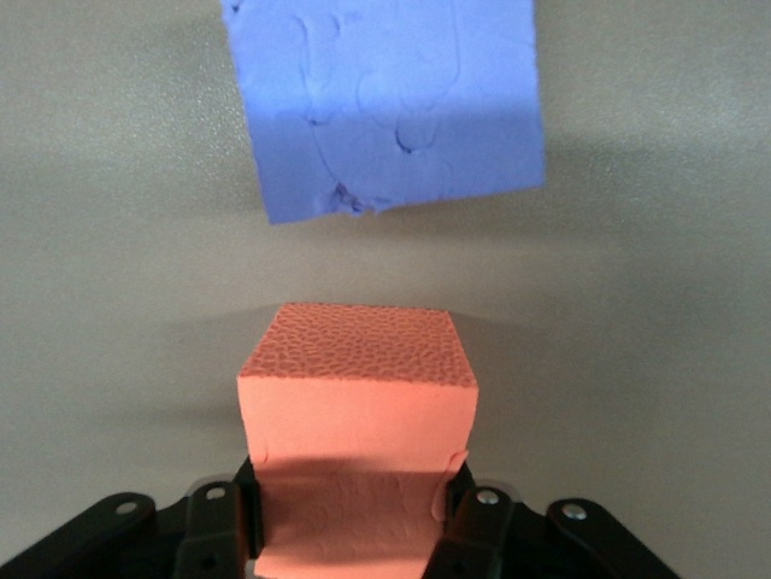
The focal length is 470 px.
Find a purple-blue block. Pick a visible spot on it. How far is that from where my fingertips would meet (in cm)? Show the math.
Where the fingertips would meet: at (360, 471), depth ≈ 16.4 cm
Purple-blue block: at (383, 103), depth ≈ 9.5 cm
Ahead = object depth - fingertip depth = 9.5 - 16.4 = -6.9 cm
Right of the fingertips ≈ 0.9 cm
Down from the fingertips ≈ -10.1 cm
Distance = √(ahead² + right² + down²) = √((-6.9)² + 0.9² + (-10.1)²) = 12.3 cm
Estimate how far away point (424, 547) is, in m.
0.12
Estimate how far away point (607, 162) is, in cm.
15.6
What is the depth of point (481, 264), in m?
0.17
